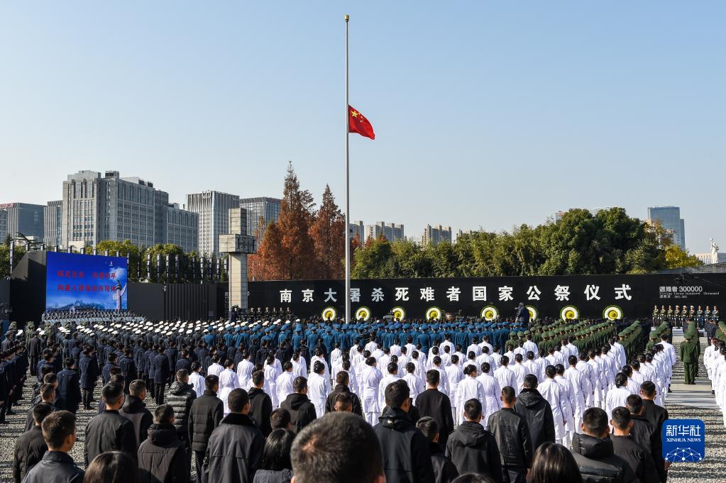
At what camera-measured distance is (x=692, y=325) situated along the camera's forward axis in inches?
635

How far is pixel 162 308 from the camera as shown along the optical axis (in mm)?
37000

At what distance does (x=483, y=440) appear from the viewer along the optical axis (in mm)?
5199

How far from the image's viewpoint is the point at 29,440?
18.7ft

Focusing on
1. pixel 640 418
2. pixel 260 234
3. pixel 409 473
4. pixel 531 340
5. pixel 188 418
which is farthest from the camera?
pixel 260 234

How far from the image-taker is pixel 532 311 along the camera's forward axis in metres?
31.6

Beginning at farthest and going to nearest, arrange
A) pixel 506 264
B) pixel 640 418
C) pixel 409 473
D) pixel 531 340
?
pixel 506 264
pixel 531 340
pixel 640 418
pixel 409 473

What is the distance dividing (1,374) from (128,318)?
23751mm

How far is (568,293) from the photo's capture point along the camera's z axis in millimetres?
31344

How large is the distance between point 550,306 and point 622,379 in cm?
2346

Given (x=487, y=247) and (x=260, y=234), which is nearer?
(x=487, y=247)

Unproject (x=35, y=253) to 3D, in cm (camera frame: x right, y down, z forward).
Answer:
(-1670, 62, 3297)

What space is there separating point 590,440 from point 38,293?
110 ft

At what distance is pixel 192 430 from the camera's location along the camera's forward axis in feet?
23.7

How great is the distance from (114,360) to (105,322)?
21.0 m

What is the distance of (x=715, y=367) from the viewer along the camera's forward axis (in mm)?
14133

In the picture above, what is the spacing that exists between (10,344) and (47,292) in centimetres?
1583

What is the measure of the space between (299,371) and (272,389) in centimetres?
75

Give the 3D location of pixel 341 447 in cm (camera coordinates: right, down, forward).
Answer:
(-6, 60, 187)

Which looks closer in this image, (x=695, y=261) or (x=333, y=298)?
(x=333, y=298)

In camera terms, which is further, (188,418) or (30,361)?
(30,361)

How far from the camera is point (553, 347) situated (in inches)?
573

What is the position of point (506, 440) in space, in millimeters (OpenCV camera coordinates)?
(1337, 1854, 6023)
